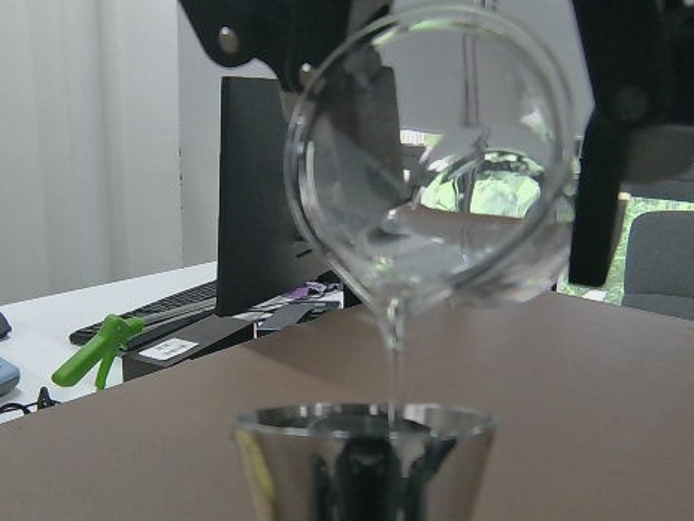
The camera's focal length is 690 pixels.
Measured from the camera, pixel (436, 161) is 5 inches away.
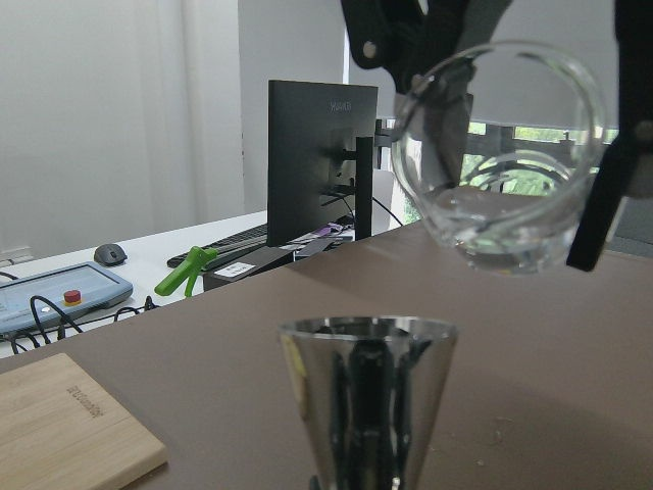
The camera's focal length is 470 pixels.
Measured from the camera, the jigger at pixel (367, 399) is 5 inches away.
